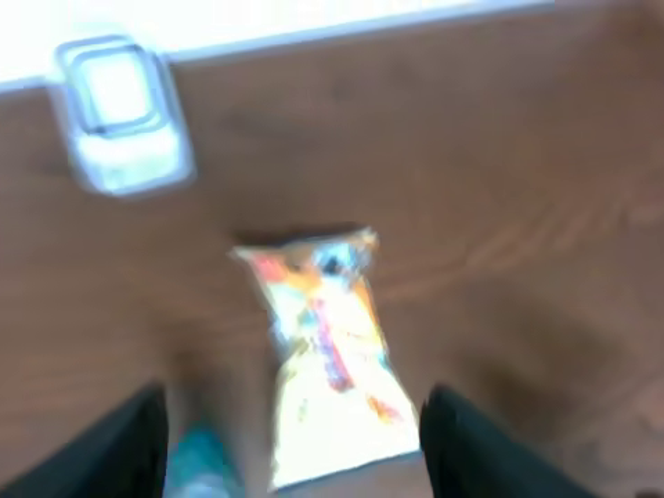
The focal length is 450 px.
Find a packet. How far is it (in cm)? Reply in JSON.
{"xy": [324, 353], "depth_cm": 37.8}
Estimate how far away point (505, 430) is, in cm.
41.4
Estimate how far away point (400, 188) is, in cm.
49.1
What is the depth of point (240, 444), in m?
0.38
